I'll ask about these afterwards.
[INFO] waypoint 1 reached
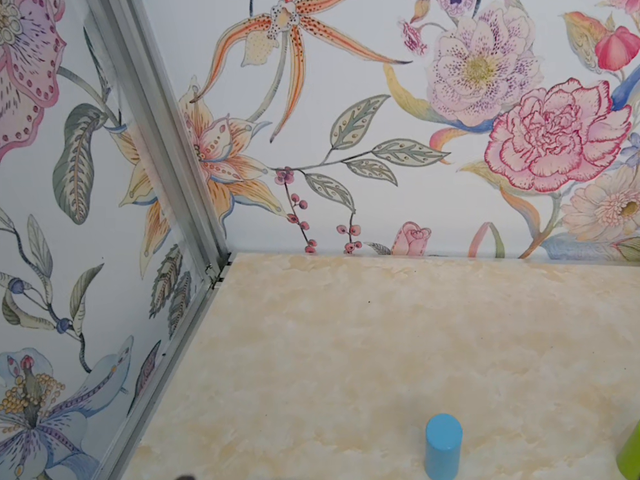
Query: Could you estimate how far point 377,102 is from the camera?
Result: 48.7 centimetres
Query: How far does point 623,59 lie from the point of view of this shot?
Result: 39.0 centimetres
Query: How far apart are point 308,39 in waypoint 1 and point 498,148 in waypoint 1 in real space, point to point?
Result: 23.5 centimetres
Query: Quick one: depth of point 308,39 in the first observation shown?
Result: 46.6 centimetres
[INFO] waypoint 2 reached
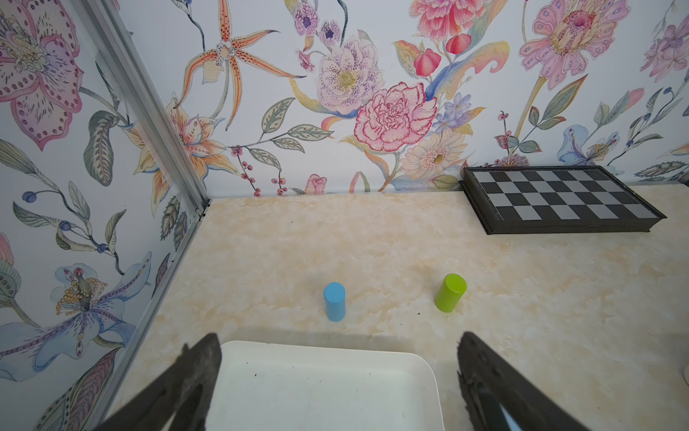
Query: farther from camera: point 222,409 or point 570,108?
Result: Point 570,108
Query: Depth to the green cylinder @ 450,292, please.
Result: 33.6 centimetres
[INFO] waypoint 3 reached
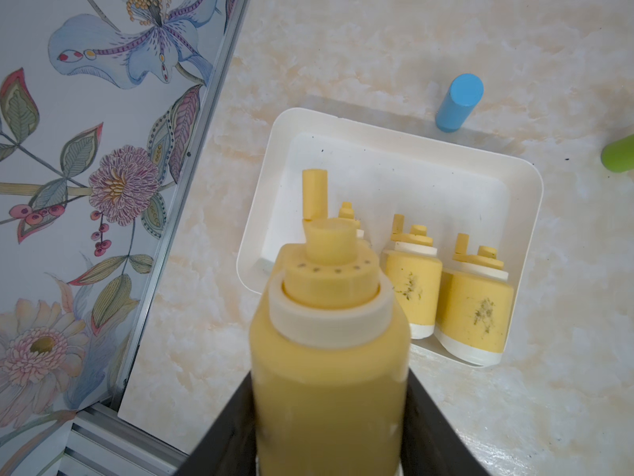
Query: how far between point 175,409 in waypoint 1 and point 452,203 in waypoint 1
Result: 37.2 centimetres
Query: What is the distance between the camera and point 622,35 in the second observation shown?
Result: 39.3 centimetres
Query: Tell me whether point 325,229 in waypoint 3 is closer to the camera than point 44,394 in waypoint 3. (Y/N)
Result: Y
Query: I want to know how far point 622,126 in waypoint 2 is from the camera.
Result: 49.6 centimetres
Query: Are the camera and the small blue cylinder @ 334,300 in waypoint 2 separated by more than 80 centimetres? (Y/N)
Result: N
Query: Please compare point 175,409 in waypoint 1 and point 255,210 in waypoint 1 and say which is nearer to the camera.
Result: Point 175,409 in waypoint 1
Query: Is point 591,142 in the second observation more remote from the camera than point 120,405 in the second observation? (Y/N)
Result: Y
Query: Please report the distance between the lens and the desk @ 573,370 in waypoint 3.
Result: 25.5 centimetres
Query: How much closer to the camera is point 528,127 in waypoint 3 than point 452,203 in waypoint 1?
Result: 26.7 centimetres
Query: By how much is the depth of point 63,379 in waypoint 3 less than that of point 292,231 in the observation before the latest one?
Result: 14.7 centimetres
